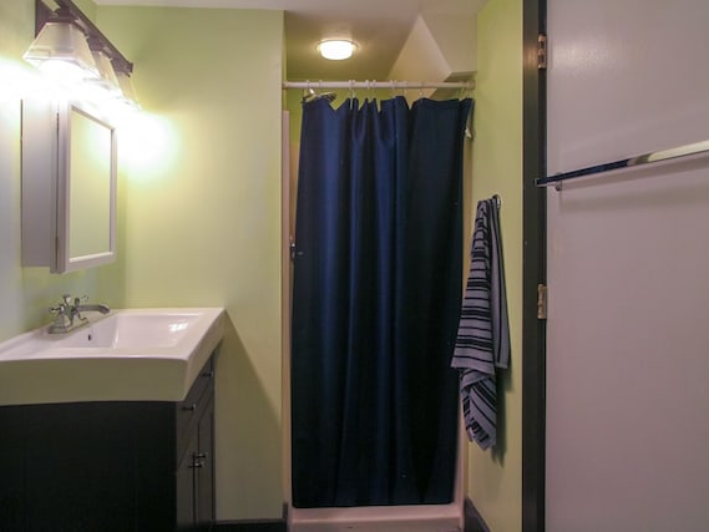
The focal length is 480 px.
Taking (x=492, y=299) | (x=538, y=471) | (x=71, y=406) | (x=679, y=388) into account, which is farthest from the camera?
(x=492, y=299)

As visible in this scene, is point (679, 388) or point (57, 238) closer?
point (679, 388)

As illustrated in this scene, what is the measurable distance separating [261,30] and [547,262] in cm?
152

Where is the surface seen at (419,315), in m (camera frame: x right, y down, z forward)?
(0.30, 0.23, 2.23)

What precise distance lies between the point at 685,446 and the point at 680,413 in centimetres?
6

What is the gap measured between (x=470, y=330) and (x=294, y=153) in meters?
1.19

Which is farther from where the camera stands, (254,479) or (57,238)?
(254,479)

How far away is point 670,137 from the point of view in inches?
40.0

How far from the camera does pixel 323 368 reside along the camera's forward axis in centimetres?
222

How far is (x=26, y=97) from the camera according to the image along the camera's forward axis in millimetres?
1392

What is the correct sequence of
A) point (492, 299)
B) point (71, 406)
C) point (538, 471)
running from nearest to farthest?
point (71, 406)
point (538, 471)
point (492, 299)

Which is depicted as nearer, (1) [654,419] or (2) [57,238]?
(1) [654,419]

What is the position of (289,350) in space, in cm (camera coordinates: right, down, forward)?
(-30, 39, 222)

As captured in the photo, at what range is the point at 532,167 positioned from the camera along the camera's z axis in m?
1.59

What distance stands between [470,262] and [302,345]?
842 millimetres

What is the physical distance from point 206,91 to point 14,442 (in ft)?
4.86

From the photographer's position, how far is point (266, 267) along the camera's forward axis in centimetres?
207

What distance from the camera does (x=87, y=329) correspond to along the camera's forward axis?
1626mm

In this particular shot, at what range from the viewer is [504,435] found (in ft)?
6.12

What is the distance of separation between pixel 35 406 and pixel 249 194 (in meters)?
1.14

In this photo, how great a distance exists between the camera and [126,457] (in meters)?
1.25

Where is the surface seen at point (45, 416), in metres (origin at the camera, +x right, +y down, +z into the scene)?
(-0.81, 0.39, 1.22)

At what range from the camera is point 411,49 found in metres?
2.40
